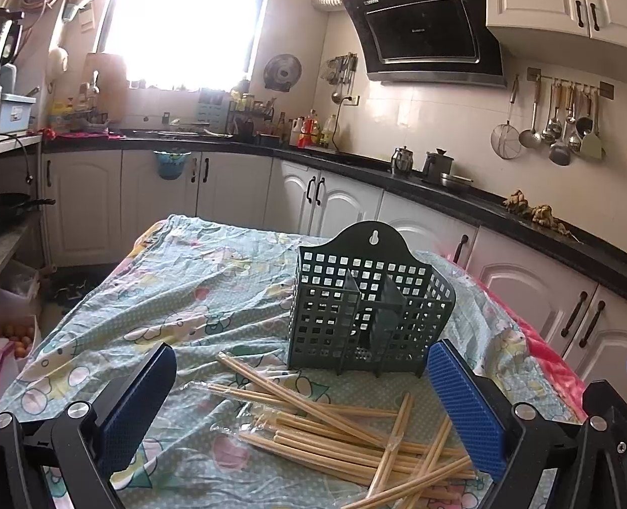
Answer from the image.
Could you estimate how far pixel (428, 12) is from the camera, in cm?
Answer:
Around 108.2 cm.
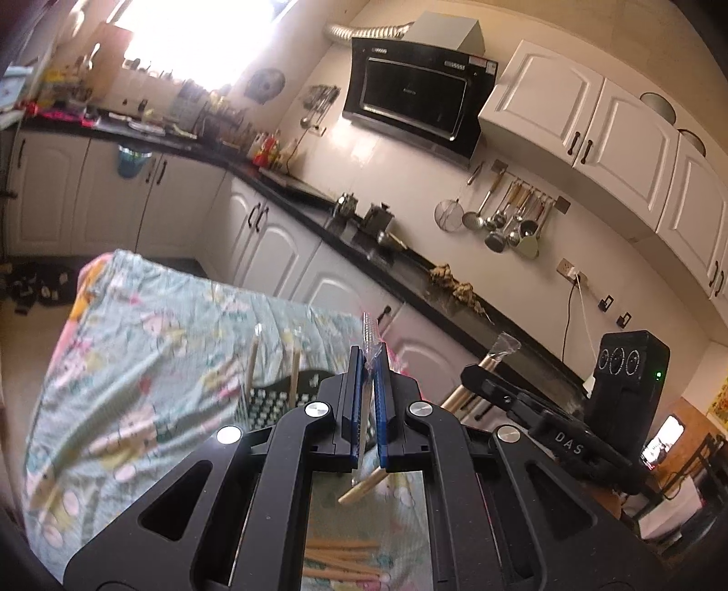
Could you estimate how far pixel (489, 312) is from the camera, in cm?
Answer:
Around 122.2 cm.
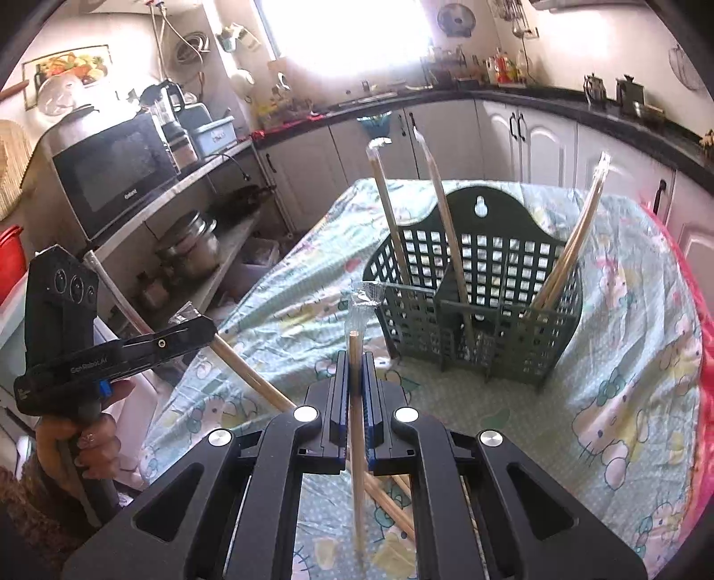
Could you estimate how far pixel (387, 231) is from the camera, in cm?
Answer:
Around 49.2 cm.
